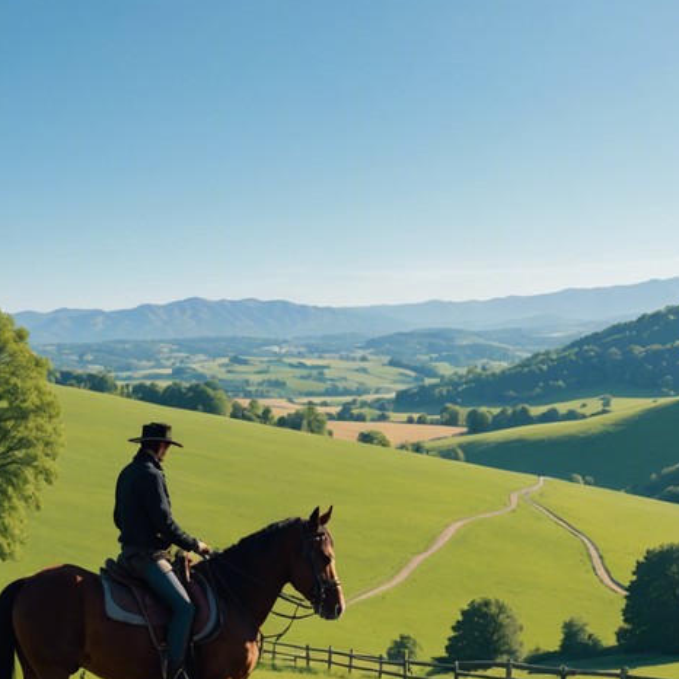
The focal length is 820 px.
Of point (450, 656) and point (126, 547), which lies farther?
point (450, 656)

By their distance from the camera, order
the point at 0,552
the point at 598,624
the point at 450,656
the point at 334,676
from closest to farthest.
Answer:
the point at 334,676
the point at 0,552
the point at 450,656
the point at 598,624

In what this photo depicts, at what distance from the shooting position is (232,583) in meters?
10.2

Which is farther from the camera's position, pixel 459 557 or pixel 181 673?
pixel 459 557

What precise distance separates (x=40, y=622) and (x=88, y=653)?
68 centimetres

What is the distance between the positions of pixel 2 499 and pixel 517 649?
3272 centimetres

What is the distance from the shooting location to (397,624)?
55.5 m

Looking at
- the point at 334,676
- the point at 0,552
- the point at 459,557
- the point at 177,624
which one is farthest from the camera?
the point at 459,557

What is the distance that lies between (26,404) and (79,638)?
2913 centimetres

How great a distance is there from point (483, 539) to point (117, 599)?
73753 mm

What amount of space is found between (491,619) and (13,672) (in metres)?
44.5

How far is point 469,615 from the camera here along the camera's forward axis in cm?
5048

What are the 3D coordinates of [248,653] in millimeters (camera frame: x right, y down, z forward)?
(-1131, 3929, 9840)

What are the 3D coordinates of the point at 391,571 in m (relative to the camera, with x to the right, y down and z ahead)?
(4.30, 19.56, 67.79)

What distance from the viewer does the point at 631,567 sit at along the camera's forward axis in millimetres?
76345

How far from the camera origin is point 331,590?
1013cm

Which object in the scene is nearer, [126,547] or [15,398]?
[126,547]

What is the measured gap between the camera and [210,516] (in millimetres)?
73050

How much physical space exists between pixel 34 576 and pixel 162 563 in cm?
178

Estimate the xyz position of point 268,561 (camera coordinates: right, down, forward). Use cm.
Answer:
(-92, 289, 1035)

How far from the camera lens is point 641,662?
50.7 meters

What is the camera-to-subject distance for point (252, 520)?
74281 millimetres

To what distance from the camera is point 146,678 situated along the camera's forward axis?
9329 millimetres
